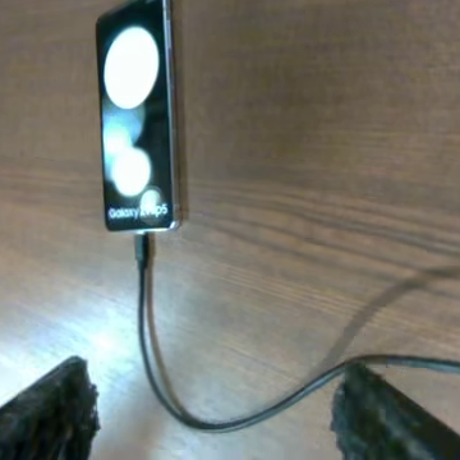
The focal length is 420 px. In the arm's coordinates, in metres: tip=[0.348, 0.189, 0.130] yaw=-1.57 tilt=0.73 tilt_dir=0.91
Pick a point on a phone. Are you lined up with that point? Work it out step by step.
Phone: pixel (136, 61)
Going straight down, the gripper lands at: (380, 296)
Offset right in the image: about -0.167 m
Offset up in the image: about 0.154 m
Image right, in the arm's axes = (cos(yaw), sin(yaw)) = (cos(-1.57), sin(-1.57)) = (0.001, -1.000)
Image up, in the arm's axes = (-sin(yaw), cos(yaw)) = (1.000, 0.001)
Move = offset right * image right + offset up * image up = -0.167 * (0.001, -1.000) + 0.154 * (1.000, 0.001) = (0.154, 0.167) m
Goal = tip + move = (0.348, 0.189) + (0.154, 0.167) = (0.502, 0.356) m
Distance to move = sqrt(0.154^2 + 0.167^2) = 0.227 m
Lined up (within 0.02 m)? 0.227 >= 0.02, so no
